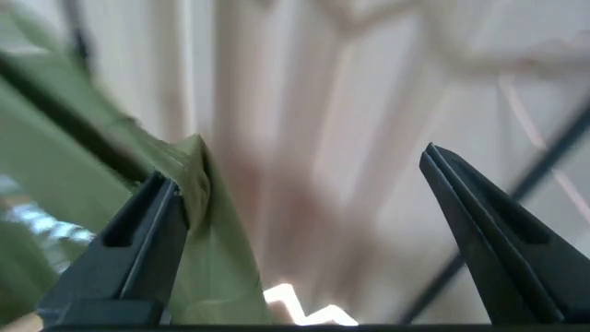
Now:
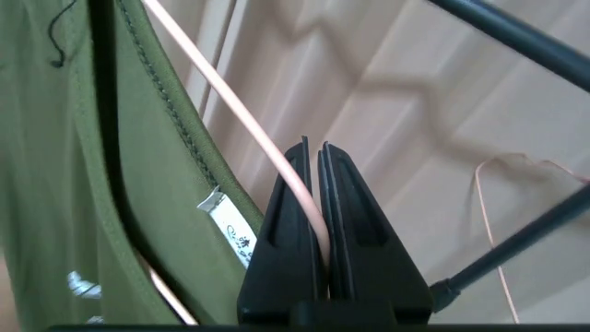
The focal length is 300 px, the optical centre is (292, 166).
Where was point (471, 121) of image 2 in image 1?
[483, 25]
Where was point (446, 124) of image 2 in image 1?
[456, 39]
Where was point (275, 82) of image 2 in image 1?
[264, 54]
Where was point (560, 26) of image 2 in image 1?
out of view
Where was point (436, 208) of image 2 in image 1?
[469, 138]
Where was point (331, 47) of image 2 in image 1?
out of view
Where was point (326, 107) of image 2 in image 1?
[322, 63]
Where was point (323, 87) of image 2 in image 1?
[313, 42]
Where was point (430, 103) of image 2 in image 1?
[432, 20]
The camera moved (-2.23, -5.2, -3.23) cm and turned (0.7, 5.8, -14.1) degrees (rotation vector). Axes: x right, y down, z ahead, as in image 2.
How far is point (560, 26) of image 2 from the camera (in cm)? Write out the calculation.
In image 1: out of view, so can't triangulate
Estimated depth ~ 36.2 cm
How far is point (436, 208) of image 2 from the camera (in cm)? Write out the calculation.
In image 1: (469, 138)
Lens distortion: small
Corrected for the turn = (469, 138) rotated by (-0.7, -5.8, 14.1) degrees = (431, 181)
Disparity in y = 181 - 208 = -27 px
Pixels from centre = 181 - 166 = 15 px
Depth = (focal length * move down - pixels from centre * move ahead) / disparity = (300 * (-5.2) - 15 * (-3.23)) / (-27) = (-1560 - (-48.45)) / (-27) = -1511.55 / (-27) = 56.0 cm
